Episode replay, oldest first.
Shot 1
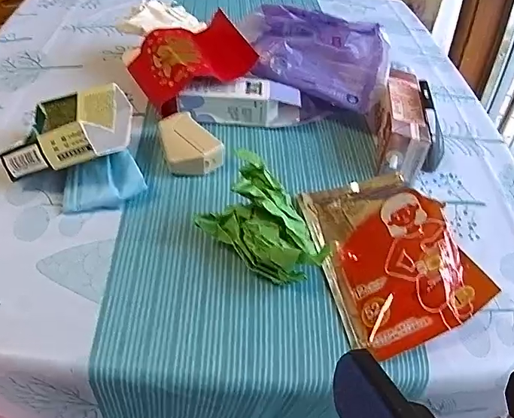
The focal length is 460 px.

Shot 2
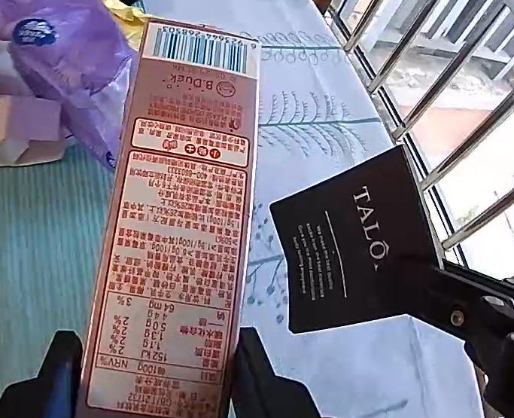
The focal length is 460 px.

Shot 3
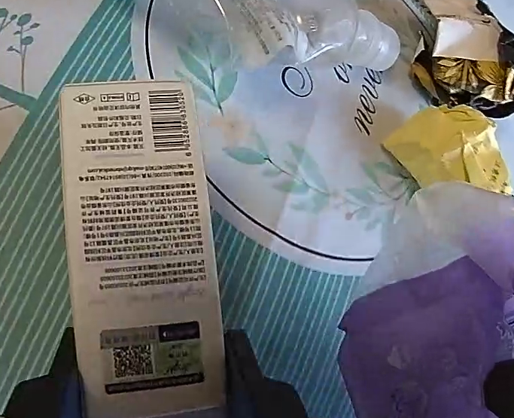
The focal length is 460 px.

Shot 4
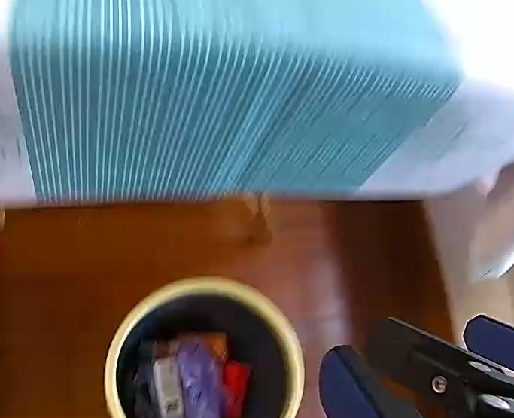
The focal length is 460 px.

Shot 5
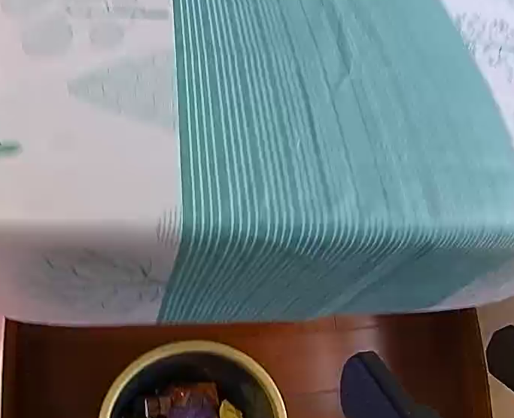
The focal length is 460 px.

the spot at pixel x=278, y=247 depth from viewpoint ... 21 cm.
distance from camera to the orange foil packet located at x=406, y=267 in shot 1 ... 32 cm.
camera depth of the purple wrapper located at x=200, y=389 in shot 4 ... 62 cm.
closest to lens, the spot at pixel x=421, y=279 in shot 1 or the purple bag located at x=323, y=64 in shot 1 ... The spot at pixel x=421, y=279 in shot 1.
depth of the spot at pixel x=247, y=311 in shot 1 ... 31 cm.
